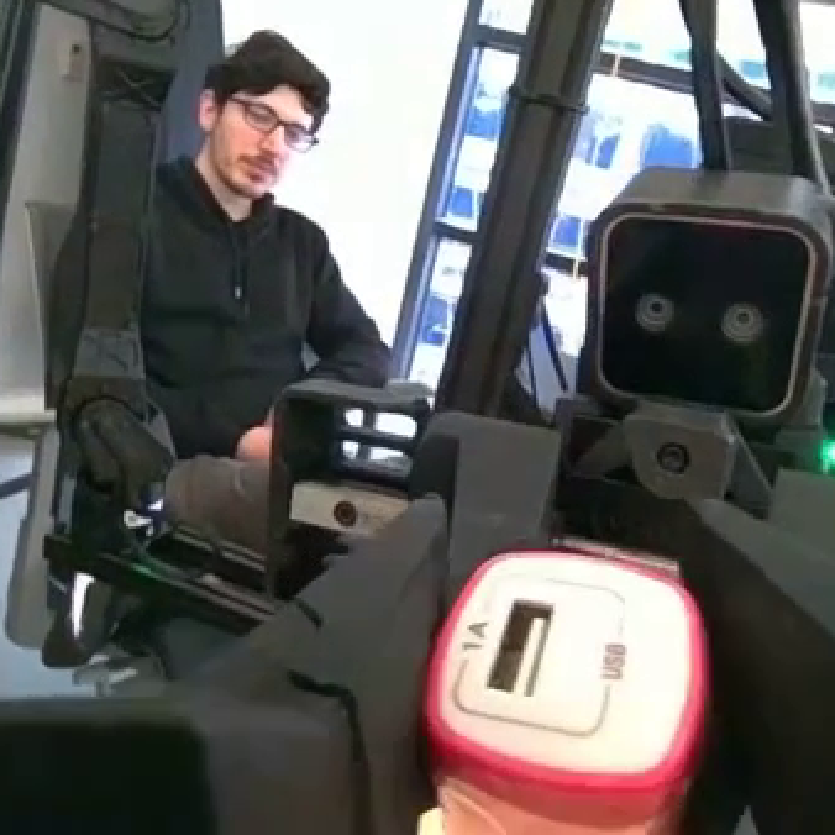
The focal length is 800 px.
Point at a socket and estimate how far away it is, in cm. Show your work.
Pixel: (559, 658)
Opposite edges: (426, 690), (710, 690)
Size in the image = 710 - 426 = 284 px
Actual size ~ 2.9 cm
Distance = focal length * actual size / size in the image = 800 * 2.9 / 284 = 8.2 cm
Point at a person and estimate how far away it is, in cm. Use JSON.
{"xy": [230, 268], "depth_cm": 125.9}
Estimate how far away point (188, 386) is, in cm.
119.6
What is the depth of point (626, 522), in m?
0.169
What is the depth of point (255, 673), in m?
0.060
